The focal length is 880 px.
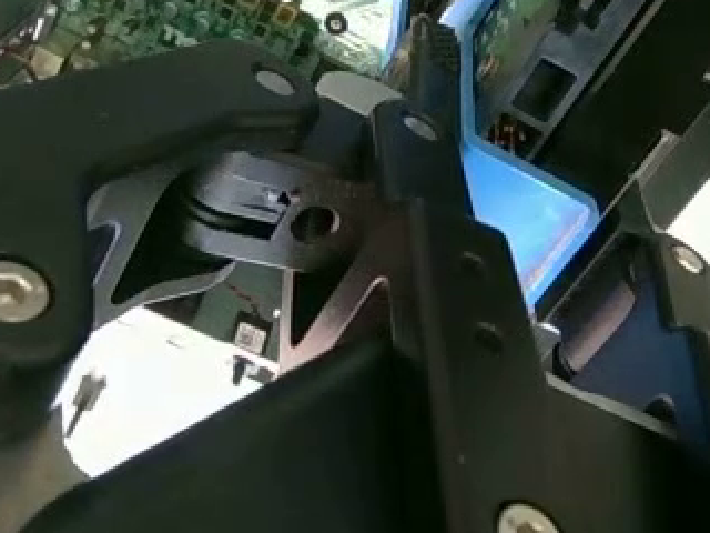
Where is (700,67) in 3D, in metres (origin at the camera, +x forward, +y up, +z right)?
(0.126, 0.030, 0.052)

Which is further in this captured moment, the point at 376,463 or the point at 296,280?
the point at 296,280

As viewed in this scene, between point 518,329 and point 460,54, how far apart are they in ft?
0.245

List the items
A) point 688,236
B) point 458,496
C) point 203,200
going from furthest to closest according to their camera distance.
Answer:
point 688,236 → point 203,200 → point 458,496

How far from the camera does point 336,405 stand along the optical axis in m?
0.077

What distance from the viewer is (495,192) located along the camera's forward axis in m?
0.129

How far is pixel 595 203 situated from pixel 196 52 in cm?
6.7

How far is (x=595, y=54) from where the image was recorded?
0.422ft

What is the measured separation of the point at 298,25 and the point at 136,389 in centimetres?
29.1

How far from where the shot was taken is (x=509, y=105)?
136mm

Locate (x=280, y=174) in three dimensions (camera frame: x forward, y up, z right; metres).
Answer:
(0.104, 0.011, -0.009)

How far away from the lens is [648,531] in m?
0.079

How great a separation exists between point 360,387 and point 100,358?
0.537m

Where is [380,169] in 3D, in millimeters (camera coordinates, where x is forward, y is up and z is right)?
(104, 11, 3)

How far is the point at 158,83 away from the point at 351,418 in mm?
45

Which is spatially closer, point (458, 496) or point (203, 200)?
point (458, 496)

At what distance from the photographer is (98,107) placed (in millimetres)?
92

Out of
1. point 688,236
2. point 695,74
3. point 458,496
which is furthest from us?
point 688,236

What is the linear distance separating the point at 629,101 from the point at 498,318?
0.062m

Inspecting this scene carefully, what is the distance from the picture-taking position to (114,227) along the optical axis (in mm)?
96

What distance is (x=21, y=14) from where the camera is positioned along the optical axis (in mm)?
418

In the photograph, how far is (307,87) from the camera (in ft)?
0.365
